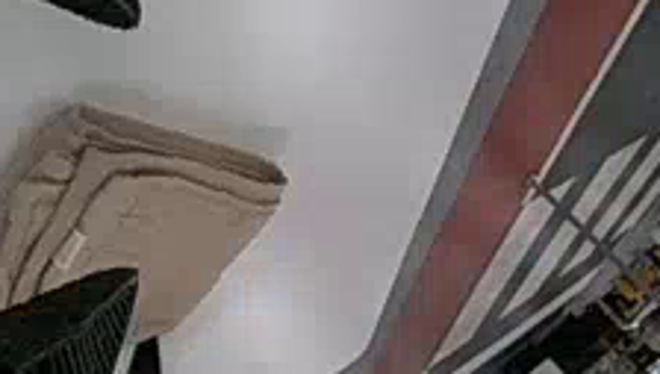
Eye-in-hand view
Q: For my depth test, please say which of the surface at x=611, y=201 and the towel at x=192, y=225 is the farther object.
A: I think the surface at x=611, y=201.
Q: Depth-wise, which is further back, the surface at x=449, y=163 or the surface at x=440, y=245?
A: The surface at x=440, y=245, it's more distant.
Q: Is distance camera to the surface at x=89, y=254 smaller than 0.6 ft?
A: No.
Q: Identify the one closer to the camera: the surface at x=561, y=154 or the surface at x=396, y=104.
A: The surface at x=396, y=104 sits closer.
